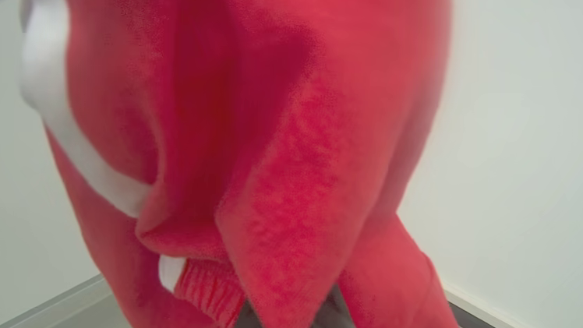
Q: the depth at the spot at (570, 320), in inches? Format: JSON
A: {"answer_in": 22.5}
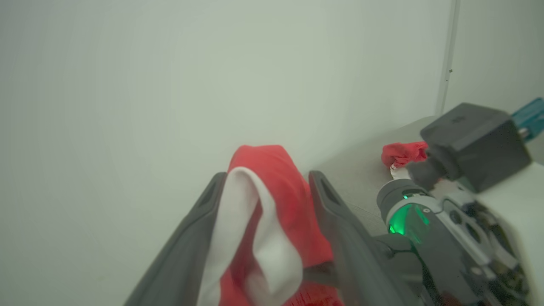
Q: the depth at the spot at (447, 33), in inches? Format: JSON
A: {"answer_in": 55.7}
